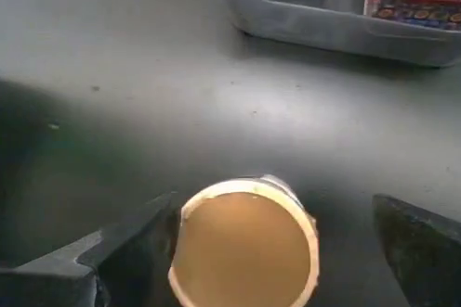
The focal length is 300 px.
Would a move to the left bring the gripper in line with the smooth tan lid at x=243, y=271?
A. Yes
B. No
A
